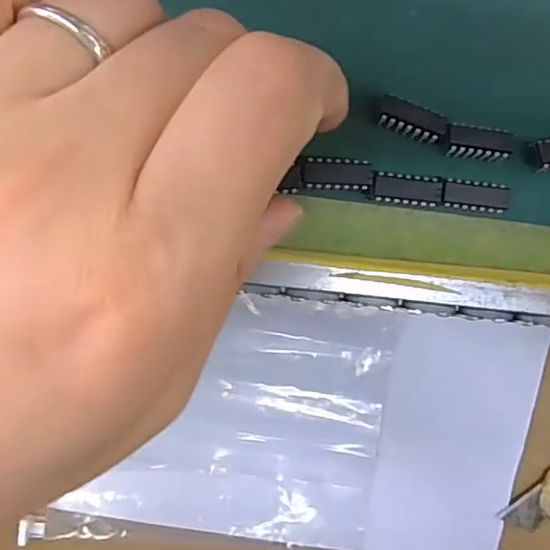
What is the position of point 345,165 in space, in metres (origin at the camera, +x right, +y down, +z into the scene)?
(0.019, -0.030, 0.155)

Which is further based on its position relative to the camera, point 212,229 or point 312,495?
point 312,495

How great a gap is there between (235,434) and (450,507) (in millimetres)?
115

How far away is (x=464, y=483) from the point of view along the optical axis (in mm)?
302

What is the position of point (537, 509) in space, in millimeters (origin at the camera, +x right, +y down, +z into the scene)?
(131, 117, 300)

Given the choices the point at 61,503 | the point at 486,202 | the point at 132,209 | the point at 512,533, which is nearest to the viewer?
the point at 132,209

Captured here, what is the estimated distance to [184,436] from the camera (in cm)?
29.3

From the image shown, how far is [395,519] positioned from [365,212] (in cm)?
19.6

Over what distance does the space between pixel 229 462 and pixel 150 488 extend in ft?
0.129

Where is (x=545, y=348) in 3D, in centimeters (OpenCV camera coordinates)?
(13.3, 3.6, 28.9)

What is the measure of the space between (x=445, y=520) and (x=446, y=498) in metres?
0.011

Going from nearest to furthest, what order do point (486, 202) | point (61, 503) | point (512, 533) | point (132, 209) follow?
point (132, 209) → point (486, 202) → point (61, 503) → point (512, 533)

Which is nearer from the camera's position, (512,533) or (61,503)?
(61,503)

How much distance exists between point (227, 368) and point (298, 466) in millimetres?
60

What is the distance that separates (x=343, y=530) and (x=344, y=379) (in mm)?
72

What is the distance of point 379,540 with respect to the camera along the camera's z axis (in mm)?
293

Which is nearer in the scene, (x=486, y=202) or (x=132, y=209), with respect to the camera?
(x=132, y=209)

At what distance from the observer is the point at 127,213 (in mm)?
82

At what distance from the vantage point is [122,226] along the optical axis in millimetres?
82

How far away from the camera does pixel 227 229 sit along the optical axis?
0.288 ft

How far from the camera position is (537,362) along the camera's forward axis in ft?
0.955

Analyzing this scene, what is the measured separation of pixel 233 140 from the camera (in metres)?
0.085

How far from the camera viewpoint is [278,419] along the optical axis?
0.299 metres
